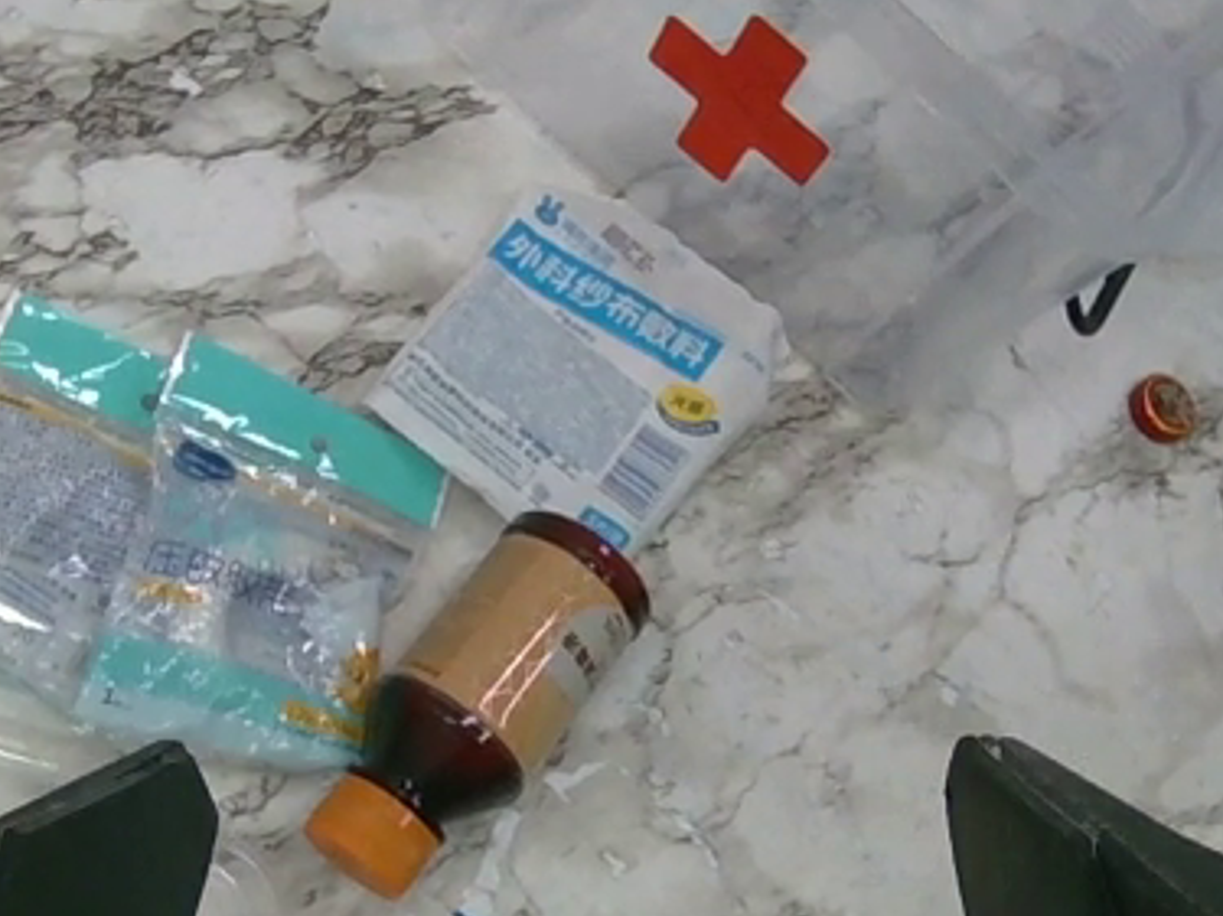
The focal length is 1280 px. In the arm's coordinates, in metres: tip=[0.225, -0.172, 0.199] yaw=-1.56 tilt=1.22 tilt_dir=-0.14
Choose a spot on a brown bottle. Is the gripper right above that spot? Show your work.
Brown bottle: pixel (484, 695)
Where the gripper would land: (319, 908)
Error right in the picture ≈ 0.027 m
Error up in the picture ≈ 0.045 m
Picture right, in the arm's axes = (cos(yaw), sin(yaw)) = (cos(-1.56), sin(-1.56)) = (0.011, -1.000)
Picture up, in the arm's axes = (-sin(yaw), cos(yaw)) = (1.000, 0.011)
Move = error right · picture right + error up · picture up = 0.027 · (0.011, -1.000) + 0.045 · (1.000, 0.011) = (0.045, -0.027) m
New position = tip + move = (0.225, -0.172) + (0.045, -0.027) = (0.270, -0.199) m
Length of the move = √(0.045² + (-0.027)²) = 0.052 m
Lined up (within 0.02 m)? 0.052 ≥ 0.02, so no
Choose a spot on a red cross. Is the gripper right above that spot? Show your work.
Red cross: pixel (738, 83)
Where the gripper would land: (319, 908)
Error right in the picture ≈ 0.083 m
Error up in the picture ≈ 0.211 m
Picture right, in the arm's axes = (cos(yaw), sin(yaw)) = (cos(-1.56), sin(-1.56)) = (0.011, -1.000)
Picture up, in the arm's axes = (-sin(yaw), cos(yaw)) = (1.000, 0.011)
Move = error right · picture right + error up · picture up = 0.083 · (0.011, -1.000) + 0.211 · (1.000, 0.011) = (0.212, -0.081) m
New position = tip + move = (0.225, -0.172) + (0.212, -0.081) = (0.437, -0.253) m
Length of the move = √(0.212² + (-0.081)²) = 0.227 m
Lined up (within 0.02 m)? 0.227 ≥ 0.02, so no
